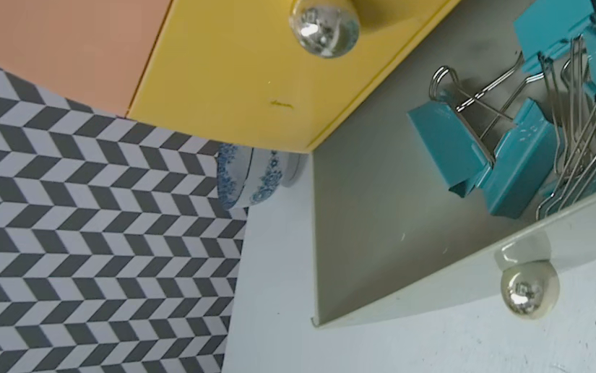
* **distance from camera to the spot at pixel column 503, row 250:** 5.3 in.
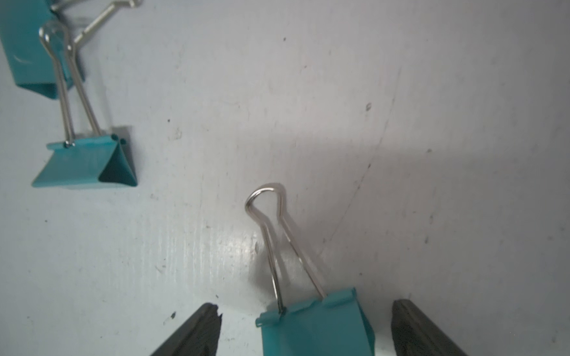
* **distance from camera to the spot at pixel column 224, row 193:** 4.0 in.
